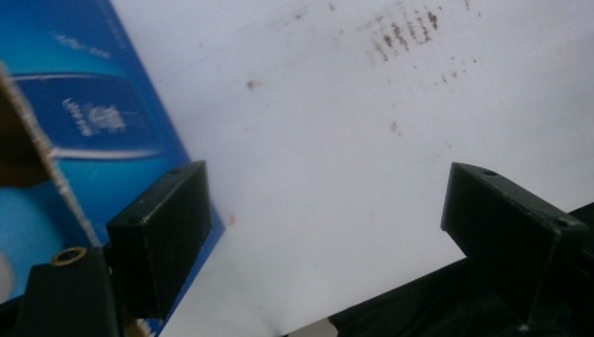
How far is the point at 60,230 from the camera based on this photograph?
153 mm

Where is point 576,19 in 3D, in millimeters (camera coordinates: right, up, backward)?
(261, 139, -285)

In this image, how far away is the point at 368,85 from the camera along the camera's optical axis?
0.961 ft

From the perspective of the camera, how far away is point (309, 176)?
30.8 centimetres

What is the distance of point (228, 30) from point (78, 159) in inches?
7.14

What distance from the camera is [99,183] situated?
0.544ft

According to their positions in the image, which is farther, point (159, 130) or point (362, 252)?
point (362, 252)

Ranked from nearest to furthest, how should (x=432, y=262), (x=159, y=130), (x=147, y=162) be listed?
(x=147, y=162) → (x=159, y=130) → (x=432, y=262)

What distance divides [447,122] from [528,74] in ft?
0.289

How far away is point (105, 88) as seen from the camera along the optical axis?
0.208 meters

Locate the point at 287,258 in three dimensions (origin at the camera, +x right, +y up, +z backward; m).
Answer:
(-0.010, -0.095, -0.325)

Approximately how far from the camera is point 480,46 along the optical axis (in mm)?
288

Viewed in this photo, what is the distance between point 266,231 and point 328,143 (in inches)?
4.35

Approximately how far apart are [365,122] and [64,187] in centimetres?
24.2

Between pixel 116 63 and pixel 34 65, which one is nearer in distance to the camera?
pixel 34 65

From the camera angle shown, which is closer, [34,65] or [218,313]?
[34,65]

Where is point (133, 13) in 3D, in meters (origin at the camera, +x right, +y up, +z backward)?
(-0.149, 0.141, -0.278)

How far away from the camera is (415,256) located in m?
0.328

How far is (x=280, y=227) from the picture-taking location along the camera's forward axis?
318 millimetres

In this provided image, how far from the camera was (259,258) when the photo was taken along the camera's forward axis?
0.324m

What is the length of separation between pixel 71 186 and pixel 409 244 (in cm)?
29.8

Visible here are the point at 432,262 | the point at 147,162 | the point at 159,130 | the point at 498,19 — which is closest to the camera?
the point at 147,162

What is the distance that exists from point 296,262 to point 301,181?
88mm
